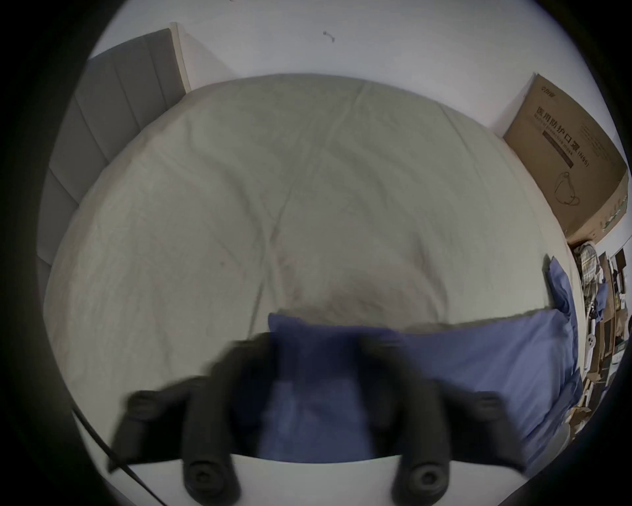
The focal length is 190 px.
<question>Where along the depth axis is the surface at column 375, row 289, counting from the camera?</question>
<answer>13.9 centimetres.</answer>
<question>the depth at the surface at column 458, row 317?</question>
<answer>12.9 centimetres.</answer>
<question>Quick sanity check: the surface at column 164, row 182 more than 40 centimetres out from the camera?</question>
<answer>Nope.</answer>
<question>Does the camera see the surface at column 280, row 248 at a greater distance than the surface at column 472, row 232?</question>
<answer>Nope.</answer>
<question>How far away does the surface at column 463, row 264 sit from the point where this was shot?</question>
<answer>15.4 centimetres.</answer>
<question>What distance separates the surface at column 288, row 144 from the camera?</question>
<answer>21.9 centimetres.</answer>
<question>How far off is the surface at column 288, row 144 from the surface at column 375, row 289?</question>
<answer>20.8 centimetres.</answer>
